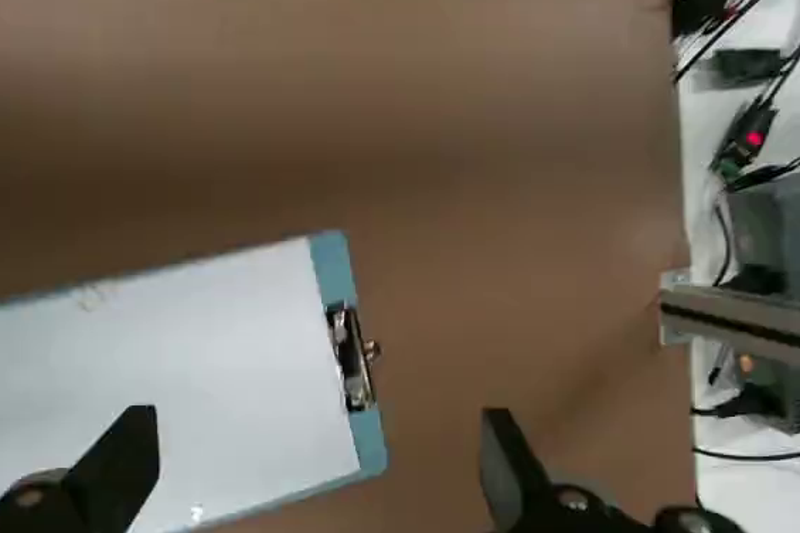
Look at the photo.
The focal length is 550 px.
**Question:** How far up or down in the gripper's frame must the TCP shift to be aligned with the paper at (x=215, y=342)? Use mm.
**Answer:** 74 mm down.

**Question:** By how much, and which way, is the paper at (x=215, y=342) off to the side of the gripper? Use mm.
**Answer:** 110 mm to the left.

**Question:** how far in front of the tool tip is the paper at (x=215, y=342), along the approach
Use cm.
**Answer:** 29.0 cm.

